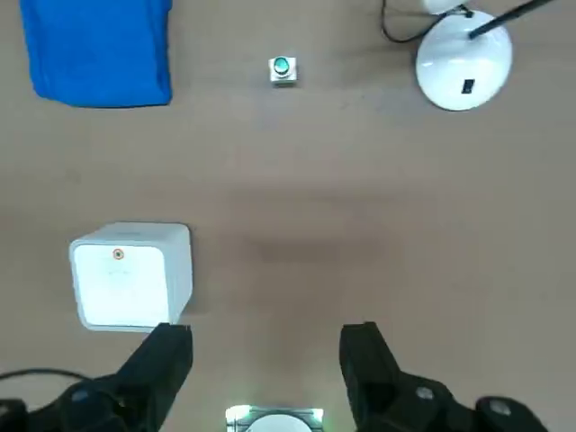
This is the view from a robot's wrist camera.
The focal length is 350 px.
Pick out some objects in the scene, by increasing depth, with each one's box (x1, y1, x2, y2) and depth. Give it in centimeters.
1. white plastic box: [268, 56, 298, 86], 47.3 cm
2. white plastic box: [69, 222, 193, 331], 51.0 cm
3. blue folded cloth: [21, 0, 172, 107], 51.1 cm
4. white round device: [416, 11, 513, 111], 51.3 cm

